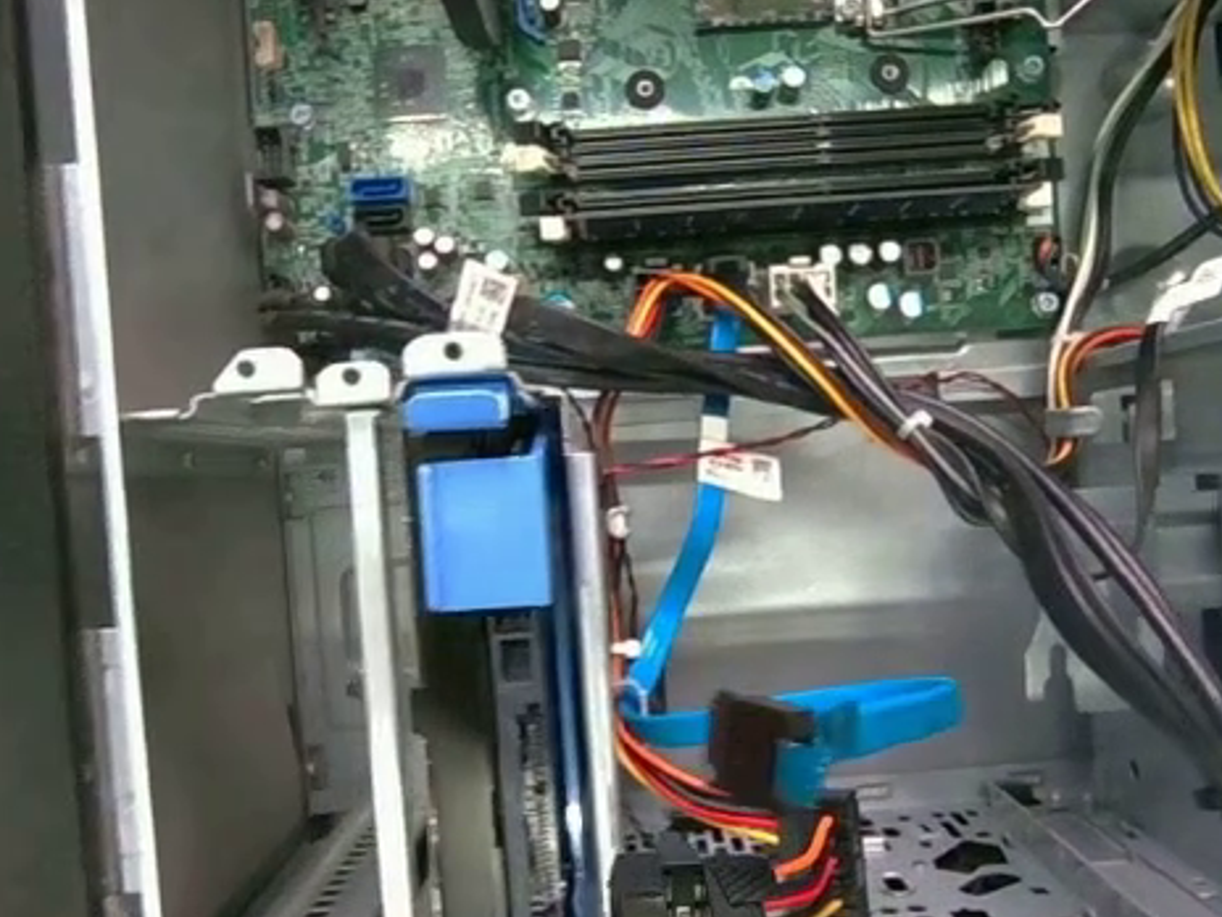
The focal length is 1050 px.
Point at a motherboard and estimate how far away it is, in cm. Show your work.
Location: (585, 75)
Opposite edges: (254, 98), (1052, 98)
Apparent size = 1052 − 254 = 798 px
Actual size ≈ 24.4 cm
Distance = focal length × actual size / apparent size = 1050 × 24.4 / 798 = 32.1 cm
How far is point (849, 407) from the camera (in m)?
0.267
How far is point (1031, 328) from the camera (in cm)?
32.6
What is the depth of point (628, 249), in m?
0.317
